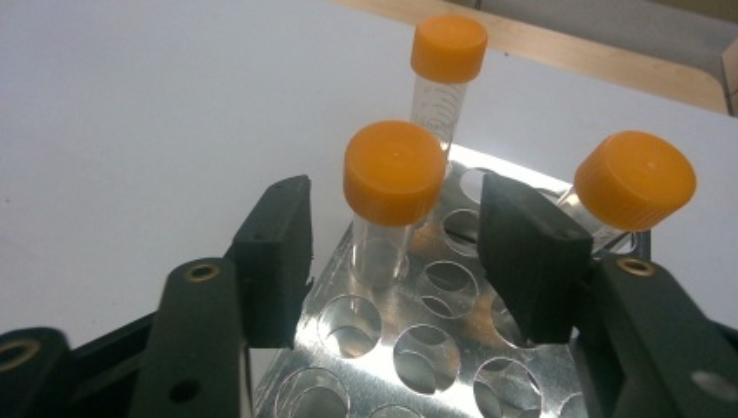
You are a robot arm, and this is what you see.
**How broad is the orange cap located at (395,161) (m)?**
around 0.020 meters

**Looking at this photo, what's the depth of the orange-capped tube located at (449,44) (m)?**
around 0.102 meters

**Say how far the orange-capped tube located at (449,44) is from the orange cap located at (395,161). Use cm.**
around 4.7 centimeters

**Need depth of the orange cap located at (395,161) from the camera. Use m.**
around 0.075 meters

